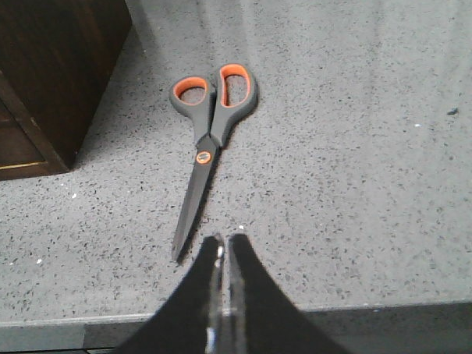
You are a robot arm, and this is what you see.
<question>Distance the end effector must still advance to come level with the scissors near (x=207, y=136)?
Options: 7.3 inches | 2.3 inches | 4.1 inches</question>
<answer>7.3 inches</answer>
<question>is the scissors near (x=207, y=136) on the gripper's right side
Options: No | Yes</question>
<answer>No</answer>
